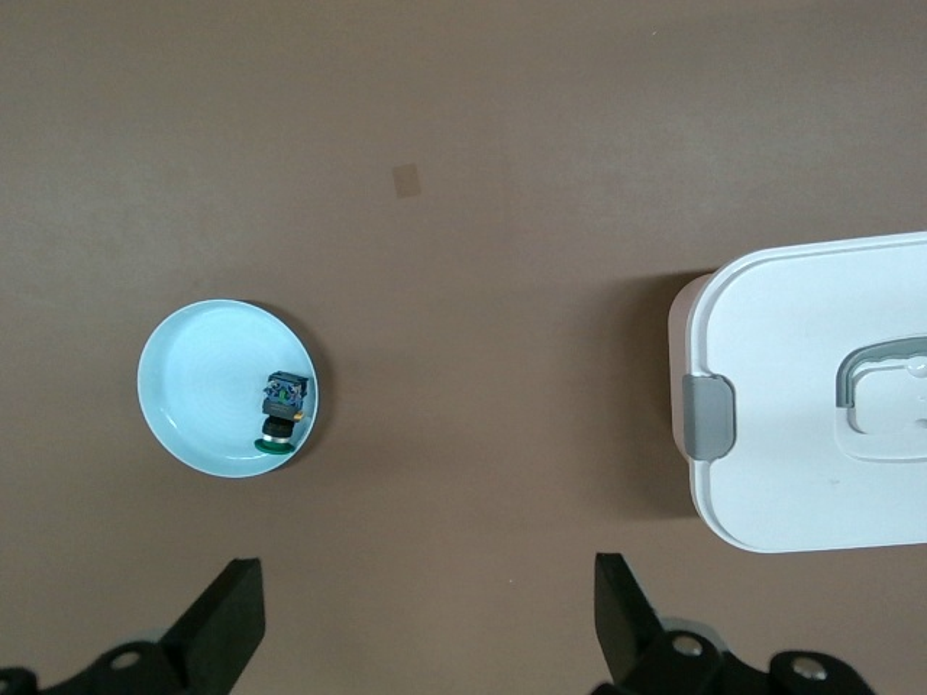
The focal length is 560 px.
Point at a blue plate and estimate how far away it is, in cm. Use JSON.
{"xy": [203, 385], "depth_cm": 58.2}
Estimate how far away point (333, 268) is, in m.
0.559
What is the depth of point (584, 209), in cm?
54.0
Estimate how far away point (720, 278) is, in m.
0.402
